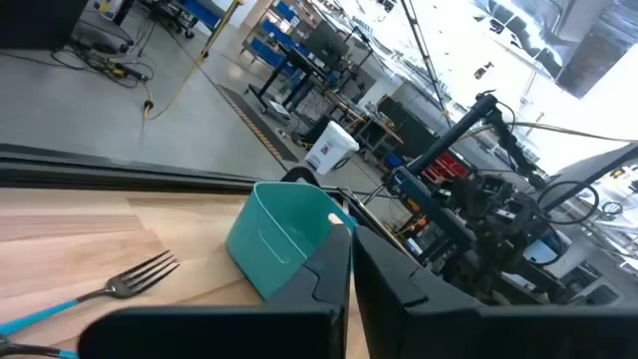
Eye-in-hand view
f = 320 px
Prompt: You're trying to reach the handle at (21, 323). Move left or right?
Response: My answer: left.

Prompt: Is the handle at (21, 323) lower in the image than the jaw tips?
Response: Yes.

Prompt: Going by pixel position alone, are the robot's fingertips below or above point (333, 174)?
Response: The robot's fingertips appear below point (333, 174) in the frame.

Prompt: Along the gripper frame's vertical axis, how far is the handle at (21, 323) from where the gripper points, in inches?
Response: Shift 3.4in down.

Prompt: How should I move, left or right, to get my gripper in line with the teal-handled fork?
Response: For the teal-handled fork, it's left.

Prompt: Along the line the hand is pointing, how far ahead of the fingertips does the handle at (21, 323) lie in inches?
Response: 2.0in forward.

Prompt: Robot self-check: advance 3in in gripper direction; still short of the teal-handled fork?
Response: Yes

